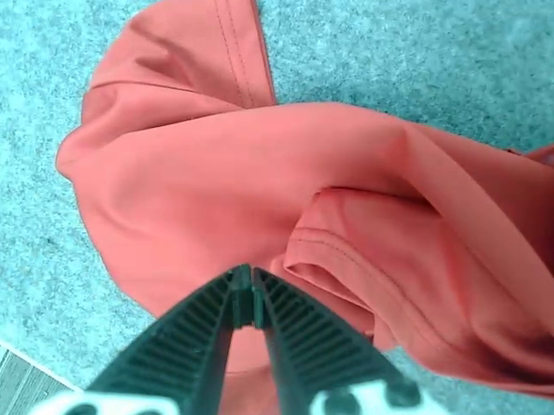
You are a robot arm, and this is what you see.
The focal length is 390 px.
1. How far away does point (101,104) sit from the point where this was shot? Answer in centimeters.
17.7 centimeters
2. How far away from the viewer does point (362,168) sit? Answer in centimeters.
17.0 centimeters
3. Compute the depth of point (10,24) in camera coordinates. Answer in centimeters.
20.9 centimeters
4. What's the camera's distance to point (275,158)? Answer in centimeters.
17.0 centimeters
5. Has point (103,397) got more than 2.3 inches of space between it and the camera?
yes
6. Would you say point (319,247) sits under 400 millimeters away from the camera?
yes
